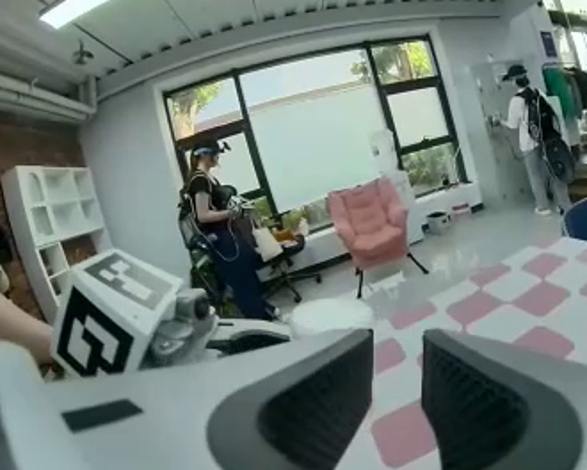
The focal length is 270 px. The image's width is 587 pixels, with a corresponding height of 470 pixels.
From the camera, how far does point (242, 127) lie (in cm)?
327.8

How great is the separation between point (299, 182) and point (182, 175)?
1469mm

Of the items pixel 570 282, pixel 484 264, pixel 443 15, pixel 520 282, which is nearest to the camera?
pixel 570 282

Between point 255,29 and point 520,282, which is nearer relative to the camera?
point 520,282

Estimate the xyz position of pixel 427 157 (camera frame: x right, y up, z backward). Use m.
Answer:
(1.757, 1.041, -3.175)

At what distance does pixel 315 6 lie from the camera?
2.45 meters

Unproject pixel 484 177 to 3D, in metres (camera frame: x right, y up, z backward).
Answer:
(2.348, 0.701, -2.708)

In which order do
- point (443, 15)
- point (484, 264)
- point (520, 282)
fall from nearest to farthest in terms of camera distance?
point (520, 282) < point (484, 264) < point (443, 15)

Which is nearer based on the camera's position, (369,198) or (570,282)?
(570,282)

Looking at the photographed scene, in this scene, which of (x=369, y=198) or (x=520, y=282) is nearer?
(x=520, y=282)

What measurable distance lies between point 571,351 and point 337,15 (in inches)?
140.33

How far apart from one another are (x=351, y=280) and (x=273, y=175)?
1.61 metres

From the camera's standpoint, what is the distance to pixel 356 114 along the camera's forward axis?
3.15 meters

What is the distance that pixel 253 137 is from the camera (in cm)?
329.6

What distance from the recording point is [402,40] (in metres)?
2.86

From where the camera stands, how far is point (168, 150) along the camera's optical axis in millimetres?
3171

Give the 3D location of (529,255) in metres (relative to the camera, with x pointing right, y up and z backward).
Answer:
(0.464, -0.058, -0.403)

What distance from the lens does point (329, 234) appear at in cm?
314.5

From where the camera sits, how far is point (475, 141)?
8.674ft

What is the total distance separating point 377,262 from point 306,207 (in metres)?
1.55

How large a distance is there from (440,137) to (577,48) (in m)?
3.59

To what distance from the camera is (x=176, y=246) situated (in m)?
3.35

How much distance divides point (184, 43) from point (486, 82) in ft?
11.74
